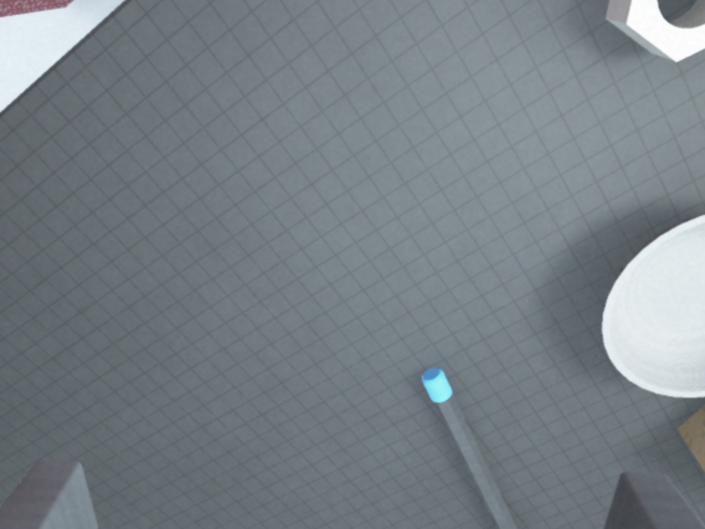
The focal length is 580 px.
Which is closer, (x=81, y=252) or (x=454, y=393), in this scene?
(x=81, y=252)

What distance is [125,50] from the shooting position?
221mm

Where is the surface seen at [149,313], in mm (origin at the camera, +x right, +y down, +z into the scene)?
(-96, 23, 275)

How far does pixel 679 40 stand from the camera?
193mm

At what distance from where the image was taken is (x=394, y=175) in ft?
0.785

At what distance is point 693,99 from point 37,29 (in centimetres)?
112.7

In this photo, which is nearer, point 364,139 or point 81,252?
point 364,139

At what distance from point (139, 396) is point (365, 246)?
0.478ft

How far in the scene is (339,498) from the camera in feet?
1.078

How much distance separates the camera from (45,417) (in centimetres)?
30.8

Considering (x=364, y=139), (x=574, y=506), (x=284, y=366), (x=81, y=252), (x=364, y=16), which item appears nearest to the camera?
(x=364, y=16)

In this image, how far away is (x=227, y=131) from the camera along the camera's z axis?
233 millimetres

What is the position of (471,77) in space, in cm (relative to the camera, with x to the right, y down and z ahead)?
(4.5, -7.1, 22.1)

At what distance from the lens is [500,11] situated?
21.0 cm

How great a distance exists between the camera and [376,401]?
0.968 ft

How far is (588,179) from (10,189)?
24.3 cm

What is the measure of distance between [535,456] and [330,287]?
0.487 feet
